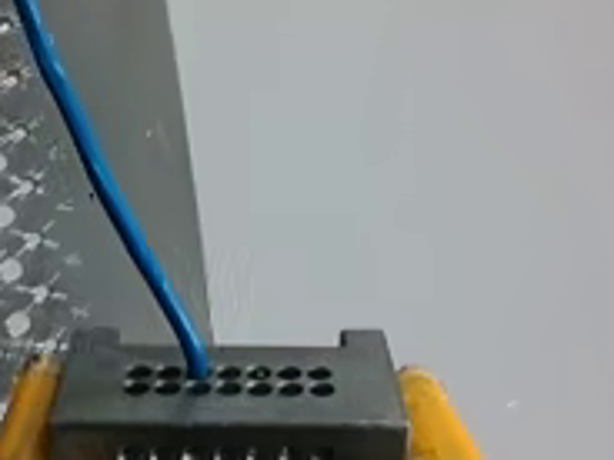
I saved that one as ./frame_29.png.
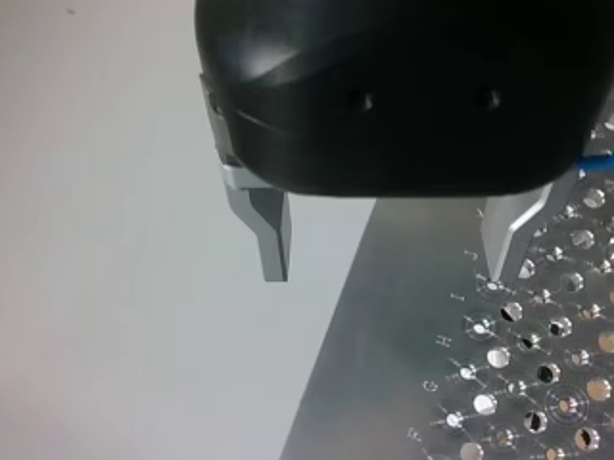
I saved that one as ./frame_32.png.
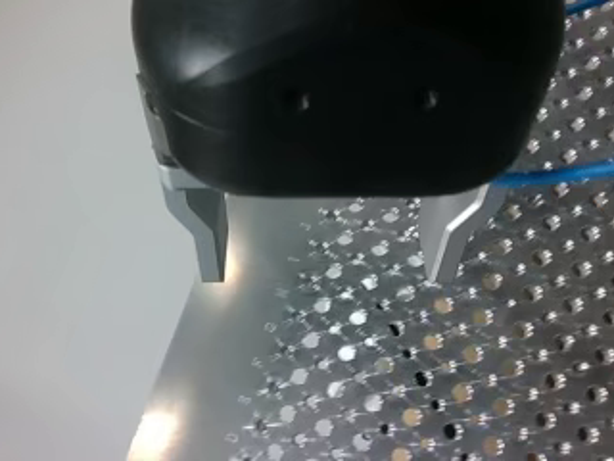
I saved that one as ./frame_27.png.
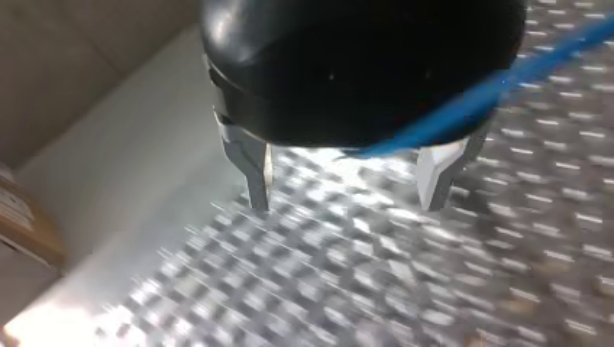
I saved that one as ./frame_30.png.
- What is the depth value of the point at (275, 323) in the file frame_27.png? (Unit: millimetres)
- The range from the camera to the point at (275, 323) in the file frame_27.png is 313 millimetres.
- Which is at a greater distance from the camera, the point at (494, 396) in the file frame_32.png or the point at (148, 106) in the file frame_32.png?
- Out of the point at (494, 396) in the file frame_32.png and the point at (148, 106) in the file frame_32.png, the one further from the camera is the point at (148, 106) in the file frame_32.png.
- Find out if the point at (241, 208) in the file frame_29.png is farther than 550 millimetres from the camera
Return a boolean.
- true
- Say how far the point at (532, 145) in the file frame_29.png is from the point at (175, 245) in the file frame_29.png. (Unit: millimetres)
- Measured point to point, the point at (532, 145) in the file frame_29.png and the point at (175, 245) in the file frame_29.png are 752 millimetres apart.
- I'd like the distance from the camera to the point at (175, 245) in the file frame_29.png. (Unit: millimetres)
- The distance between the lens and the point at (175, 245) in the file frame_29.png is 378 millimetres.
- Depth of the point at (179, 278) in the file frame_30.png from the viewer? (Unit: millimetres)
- The z-distance from the camera to the point at (179, 278) in the file frame_30.png is 236 millimetres.
